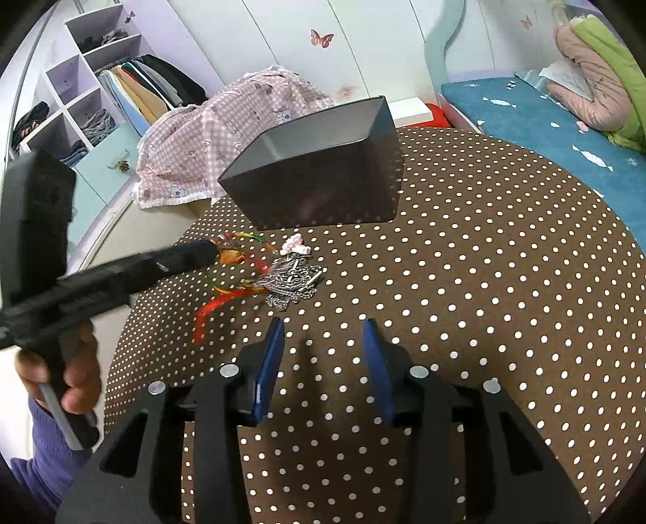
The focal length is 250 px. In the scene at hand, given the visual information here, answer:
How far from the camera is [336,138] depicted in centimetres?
14.8

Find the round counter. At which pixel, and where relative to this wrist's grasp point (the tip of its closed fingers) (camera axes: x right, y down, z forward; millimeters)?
[464, 261], offset (85, -37, 5)

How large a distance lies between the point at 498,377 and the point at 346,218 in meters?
0.15

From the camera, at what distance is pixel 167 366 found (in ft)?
0.60

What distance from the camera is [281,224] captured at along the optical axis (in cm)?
22.6

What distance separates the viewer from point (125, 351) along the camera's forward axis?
0.23 meters

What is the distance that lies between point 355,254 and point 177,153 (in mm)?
902

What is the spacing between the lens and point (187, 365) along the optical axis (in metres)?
0.17

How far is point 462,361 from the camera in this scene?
0.10 meters

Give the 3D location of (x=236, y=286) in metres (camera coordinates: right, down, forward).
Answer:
(-0.075, 0.021, 0.208)

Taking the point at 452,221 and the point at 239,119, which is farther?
the point at 239,119

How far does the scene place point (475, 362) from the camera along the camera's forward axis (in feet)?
0.32

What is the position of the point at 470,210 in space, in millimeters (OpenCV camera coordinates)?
(106, -37, 152)

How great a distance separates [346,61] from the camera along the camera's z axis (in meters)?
1.00

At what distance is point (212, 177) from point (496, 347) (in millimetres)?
822

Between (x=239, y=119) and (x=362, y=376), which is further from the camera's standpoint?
(x=239, y=119)

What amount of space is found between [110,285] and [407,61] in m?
1.49
